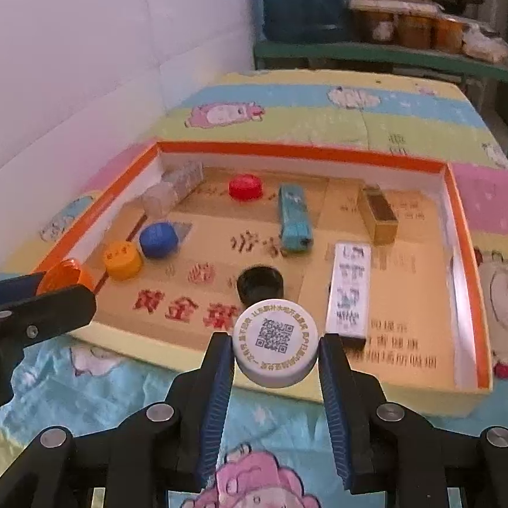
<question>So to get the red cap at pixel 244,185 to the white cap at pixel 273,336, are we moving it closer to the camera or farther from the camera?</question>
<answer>Closer</answer>
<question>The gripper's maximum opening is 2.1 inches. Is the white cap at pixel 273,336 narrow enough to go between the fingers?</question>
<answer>Yes</answer>
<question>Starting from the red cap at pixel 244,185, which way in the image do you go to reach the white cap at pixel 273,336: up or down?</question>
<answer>Down</answer>
